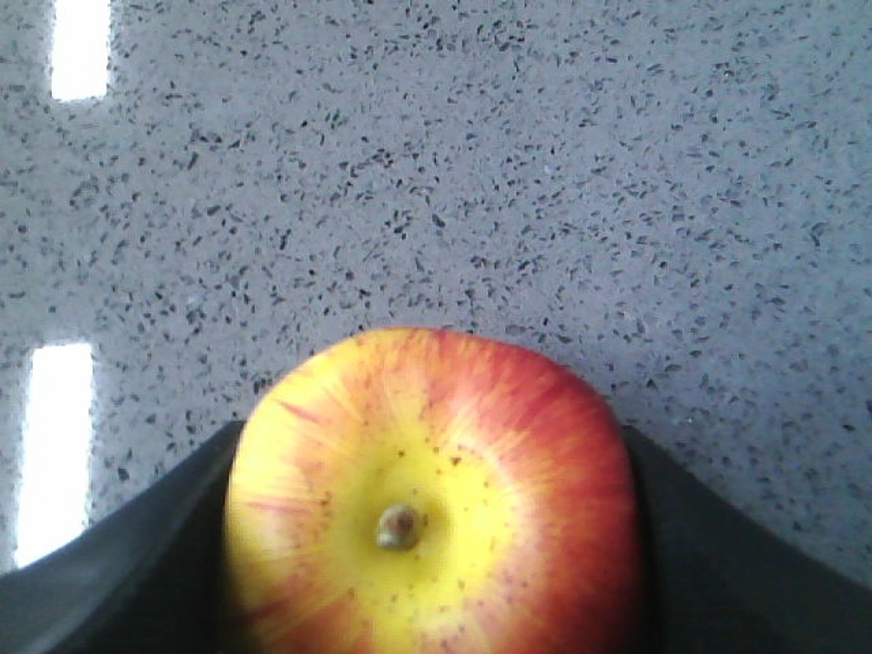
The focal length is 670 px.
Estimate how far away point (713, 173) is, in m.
0.18
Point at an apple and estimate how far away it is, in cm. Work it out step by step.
Pixel: (436, 504)
Opposite edges: (228, 491), (632, 491)
Size in the image = 632 − 228 = 404 px
Physical size ≈ 6.0 cm
Distance from the camera = focal length × physical size / size in the image = 670 × 6.0 / 404 = 10.0 cm
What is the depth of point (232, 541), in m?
0.10
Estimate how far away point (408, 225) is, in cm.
17.5
